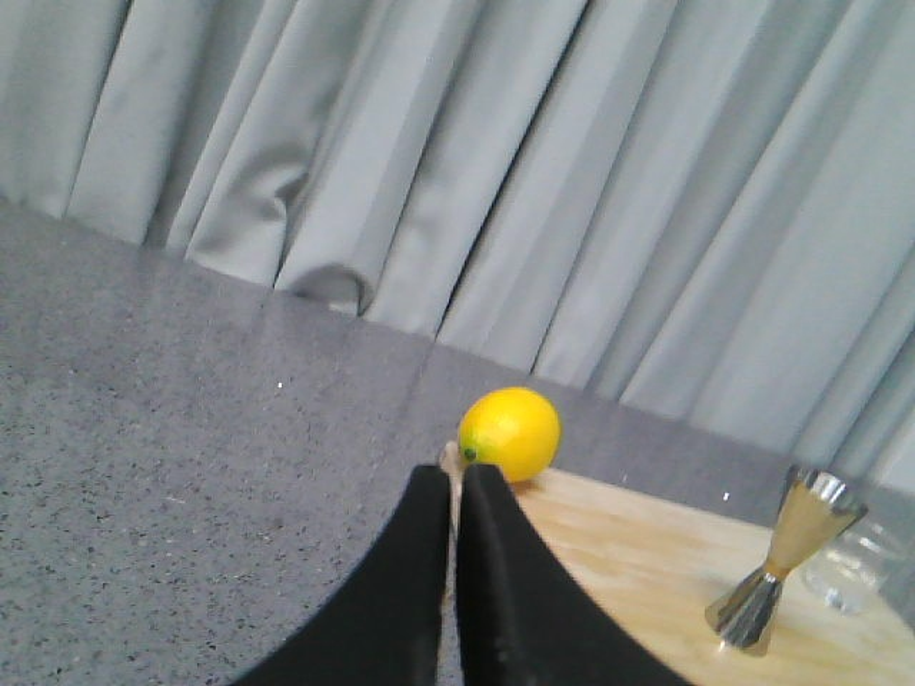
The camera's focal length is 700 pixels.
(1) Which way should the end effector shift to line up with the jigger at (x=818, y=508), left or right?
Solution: right
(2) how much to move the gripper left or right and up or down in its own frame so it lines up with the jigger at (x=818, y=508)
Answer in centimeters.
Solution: right 20.9 / down 17.4
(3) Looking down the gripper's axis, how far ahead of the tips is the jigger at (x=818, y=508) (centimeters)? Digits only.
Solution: 24.1
